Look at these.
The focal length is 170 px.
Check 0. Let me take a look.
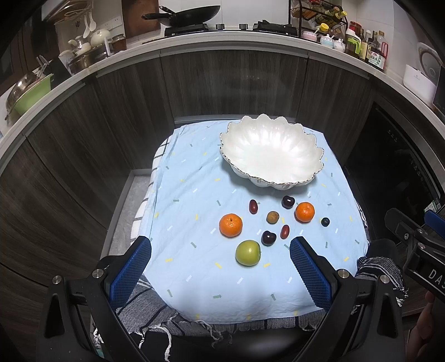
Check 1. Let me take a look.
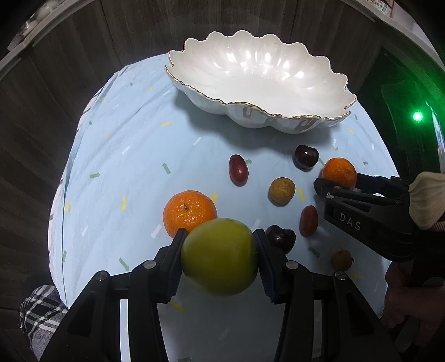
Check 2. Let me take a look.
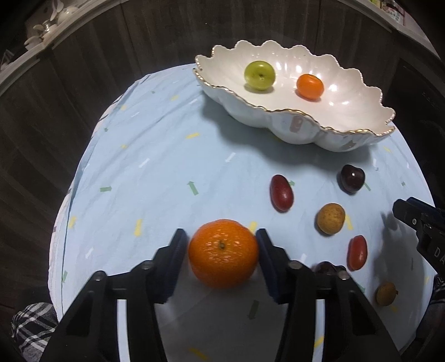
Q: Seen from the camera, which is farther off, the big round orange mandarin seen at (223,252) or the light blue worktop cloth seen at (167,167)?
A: The light blue worktop cloth lies farther out.
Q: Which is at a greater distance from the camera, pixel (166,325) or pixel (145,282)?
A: Pixel (166,325), by depth.
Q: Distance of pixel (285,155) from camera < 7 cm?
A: no
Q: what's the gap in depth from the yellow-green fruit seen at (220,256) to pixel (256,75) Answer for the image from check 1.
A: Depth difference is 17.9 cm.
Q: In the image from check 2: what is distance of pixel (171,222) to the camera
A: 14.1 cm from the camera.
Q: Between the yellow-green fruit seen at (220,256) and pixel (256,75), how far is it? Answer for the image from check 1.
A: Best guess: 30.5 cm.
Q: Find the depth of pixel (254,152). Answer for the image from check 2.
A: Depth: 17.5 cm.
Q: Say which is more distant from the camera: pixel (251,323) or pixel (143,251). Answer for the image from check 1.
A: Pixel (143,251) sits farther back.
